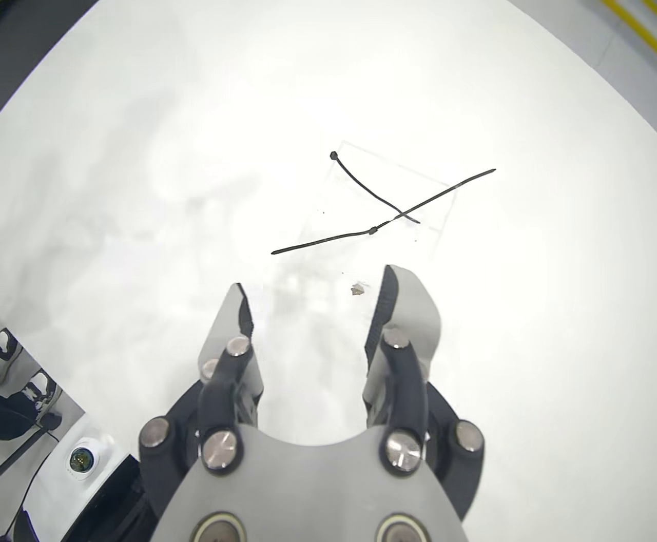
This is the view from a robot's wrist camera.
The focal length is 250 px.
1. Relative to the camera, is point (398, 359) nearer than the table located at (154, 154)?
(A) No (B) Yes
B
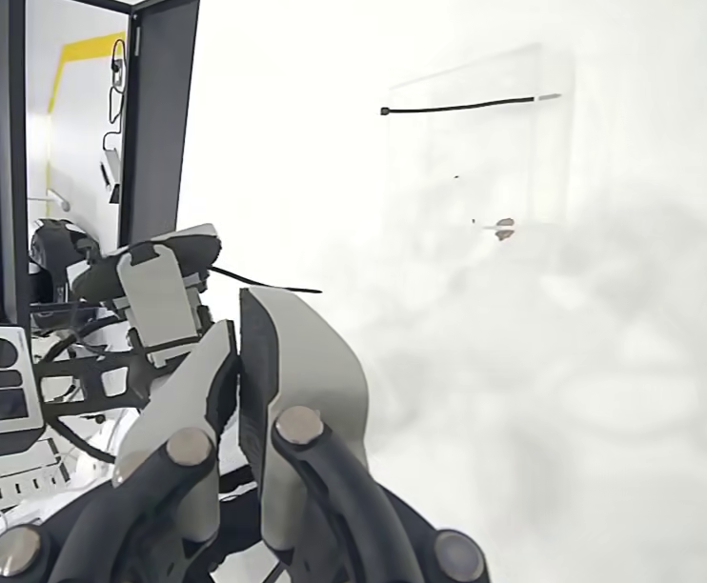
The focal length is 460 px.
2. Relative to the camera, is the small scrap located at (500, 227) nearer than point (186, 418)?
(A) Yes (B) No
B
